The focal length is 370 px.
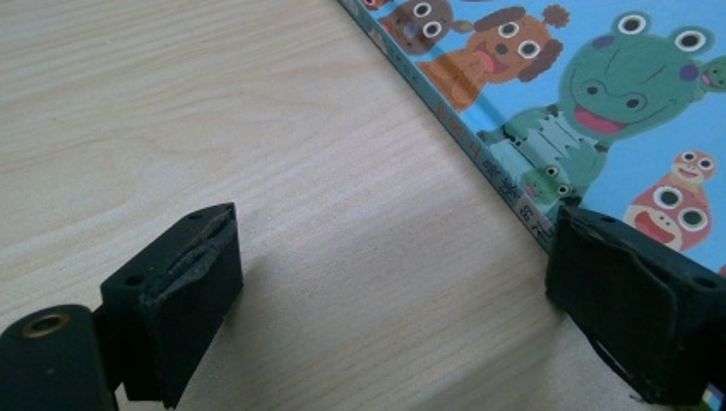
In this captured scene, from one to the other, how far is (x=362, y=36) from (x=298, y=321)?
0.110 m

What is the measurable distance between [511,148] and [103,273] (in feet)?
0.387

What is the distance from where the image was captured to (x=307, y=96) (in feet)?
0.434

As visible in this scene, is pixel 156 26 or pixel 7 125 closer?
pixel 7 125

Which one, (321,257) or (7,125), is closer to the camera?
(321,257)

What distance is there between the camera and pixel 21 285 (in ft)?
0.332

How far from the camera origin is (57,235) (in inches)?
4.24

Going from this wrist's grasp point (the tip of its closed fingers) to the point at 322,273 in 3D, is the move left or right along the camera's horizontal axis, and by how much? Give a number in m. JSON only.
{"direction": "left", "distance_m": 0.021}

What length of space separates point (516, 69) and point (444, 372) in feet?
0.309

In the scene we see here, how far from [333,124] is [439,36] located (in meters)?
0.054

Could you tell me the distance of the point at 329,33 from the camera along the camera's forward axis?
5.81 inches

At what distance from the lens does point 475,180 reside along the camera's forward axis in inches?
4.59

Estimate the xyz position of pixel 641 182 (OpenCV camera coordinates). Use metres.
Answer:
(0.070, -0.006, 0.093)

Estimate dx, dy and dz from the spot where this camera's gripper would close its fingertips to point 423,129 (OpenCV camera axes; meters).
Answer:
(0.011, -0.033, 0.012)

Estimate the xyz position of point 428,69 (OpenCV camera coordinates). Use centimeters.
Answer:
(2.3, -4.8, 13.2)

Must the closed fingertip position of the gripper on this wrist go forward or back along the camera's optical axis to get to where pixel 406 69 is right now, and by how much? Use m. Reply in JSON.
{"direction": "forward", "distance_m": 0.021}

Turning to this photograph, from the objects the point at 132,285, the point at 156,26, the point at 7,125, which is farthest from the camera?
the point at 156,26

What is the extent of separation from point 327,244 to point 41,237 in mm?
84

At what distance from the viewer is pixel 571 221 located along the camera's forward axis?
0.079 m

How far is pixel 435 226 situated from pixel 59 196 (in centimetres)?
11.6

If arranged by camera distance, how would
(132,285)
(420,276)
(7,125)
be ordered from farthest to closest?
(7,125), (420,276), (132,285)

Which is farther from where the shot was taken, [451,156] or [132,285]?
[451,156]

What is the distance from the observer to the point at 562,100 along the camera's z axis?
10.5 cm

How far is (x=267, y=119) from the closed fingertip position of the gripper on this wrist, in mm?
58

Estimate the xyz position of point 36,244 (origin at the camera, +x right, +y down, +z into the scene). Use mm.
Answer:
(-94, 11, 107)

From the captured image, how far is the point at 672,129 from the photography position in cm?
9.6

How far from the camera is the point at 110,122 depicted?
0.127 meters
